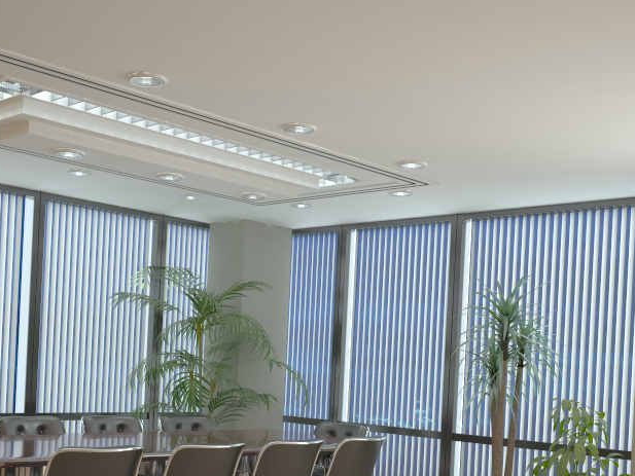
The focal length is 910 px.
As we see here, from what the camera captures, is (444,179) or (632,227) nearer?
(444,179)

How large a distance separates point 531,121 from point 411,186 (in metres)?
2.23

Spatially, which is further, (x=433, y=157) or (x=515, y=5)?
(x=433, y=157)

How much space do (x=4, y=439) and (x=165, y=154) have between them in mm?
2441

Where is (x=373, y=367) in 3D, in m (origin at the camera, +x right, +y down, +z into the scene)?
(0.63, 1.46, 10.21)

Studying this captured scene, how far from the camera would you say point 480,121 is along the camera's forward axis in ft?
20.2

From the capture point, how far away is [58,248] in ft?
31.1

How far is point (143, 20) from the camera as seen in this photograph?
4.53m

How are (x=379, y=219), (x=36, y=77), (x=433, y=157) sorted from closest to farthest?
(x=36, y=77) < (x=433, y=157) < (x=379, y=219)

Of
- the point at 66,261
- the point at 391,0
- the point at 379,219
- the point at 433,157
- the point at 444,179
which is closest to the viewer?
the point at 391,0

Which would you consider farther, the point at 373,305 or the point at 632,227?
the point at 373,305

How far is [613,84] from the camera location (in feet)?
17.6

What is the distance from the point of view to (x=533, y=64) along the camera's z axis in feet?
16.6

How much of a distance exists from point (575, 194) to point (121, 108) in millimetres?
4326

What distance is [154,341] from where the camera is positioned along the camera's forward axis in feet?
33.4

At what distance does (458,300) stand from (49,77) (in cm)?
531

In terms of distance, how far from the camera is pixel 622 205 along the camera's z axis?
8.53 m

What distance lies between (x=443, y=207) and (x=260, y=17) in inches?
200

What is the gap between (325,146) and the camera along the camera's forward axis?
6.95 m

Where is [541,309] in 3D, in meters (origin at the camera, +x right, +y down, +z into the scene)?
(2.17, 0.71, 9.01)

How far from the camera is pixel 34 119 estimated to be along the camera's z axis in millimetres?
6027

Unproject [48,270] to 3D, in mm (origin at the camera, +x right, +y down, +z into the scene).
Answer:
(-2795, 331, 9311)

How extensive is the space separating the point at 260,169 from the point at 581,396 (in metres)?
3.71
